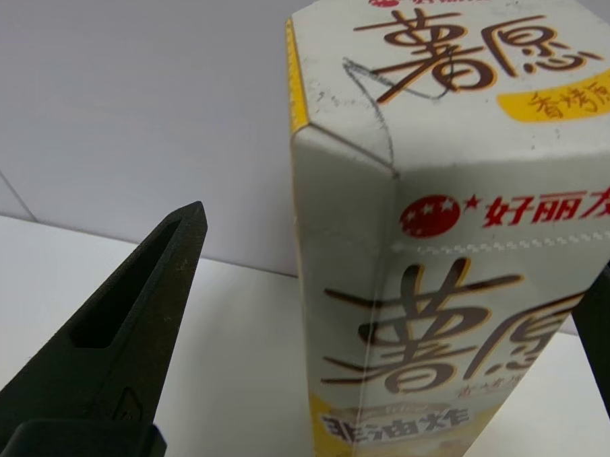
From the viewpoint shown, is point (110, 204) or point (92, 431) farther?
point (110, 204)

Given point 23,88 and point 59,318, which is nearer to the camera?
point 23,88

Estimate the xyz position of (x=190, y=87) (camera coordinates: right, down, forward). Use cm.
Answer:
(-5.2, -6.5, 20.7)

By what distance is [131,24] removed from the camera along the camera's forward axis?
0.190 metres

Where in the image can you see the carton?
(472, 258)

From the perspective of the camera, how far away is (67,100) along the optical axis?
0.236 m

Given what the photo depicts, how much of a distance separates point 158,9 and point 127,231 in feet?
0.596

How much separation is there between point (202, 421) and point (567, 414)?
20.9cm

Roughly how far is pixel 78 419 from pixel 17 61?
0.220m

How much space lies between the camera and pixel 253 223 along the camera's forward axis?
0.274 metres

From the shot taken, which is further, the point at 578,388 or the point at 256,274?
the point at 256,274

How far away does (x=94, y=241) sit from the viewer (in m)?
0.340

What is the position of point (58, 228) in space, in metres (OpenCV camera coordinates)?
(-0.188, 0.000, 0.348)

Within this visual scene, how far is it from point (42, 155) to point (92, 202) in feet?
0.136

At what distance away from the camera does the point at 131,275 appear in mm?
97

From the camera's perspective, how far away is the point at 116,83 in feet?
0.713

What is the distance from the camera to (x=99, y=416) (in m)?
0.071

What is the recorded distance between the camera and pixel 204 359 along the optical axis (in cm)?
27.3
